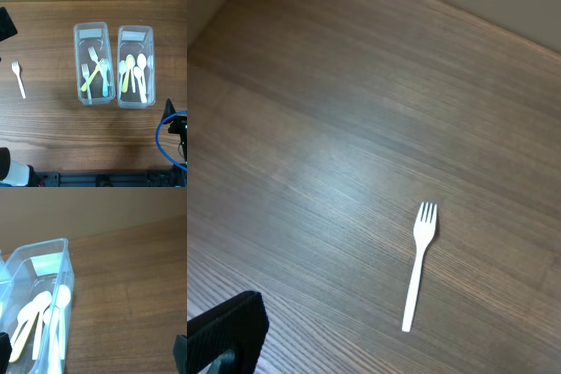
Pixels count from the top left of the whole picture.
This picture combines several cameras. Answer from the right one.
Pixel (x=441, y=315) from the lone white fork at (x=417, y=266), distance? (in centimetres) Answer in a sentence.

distance from pixel (x=441, y=315) to the lone white fork at (x=417, y=266) is roughly 6.9 cm

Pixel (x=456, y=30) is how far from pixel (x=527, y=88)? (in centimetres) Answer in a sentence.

The Euclidean distance from pixel (x=527, y=88) to pixel (x=456, y=30) measures 14.7 cm.

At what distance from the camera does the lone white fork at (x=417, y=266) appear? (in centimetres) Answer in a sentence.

The camera depth at the lone white fork at (x=417, y=266) is 43.8 cm.

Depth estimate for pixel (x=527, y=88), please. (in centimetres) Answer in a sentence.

Seen from the camera, pixel (x=527, y=88) lies at a depth of 47.7 cm.

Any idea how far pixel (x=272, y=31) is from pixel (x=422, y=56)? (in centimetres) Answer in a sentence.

The distance separating pixel (x=272, y=31) and pixel (x=422, y=56) is roughly 24.7 cm.

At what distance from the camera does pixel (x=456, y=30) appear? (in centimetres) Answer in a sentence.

The distance from the camera to pixel (x=456, y=30) is 52.0 cm.

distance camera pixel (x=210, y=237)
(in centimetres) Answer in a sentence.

The distance from the camera to pixel (x=210, y=237) is 50.3 cm.

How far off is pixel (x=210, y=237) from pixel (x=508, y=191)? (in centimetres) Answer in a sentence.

distance from pixel (x=508, y=191) to pixel (x=210, y=237) is roughly 41.6 cm

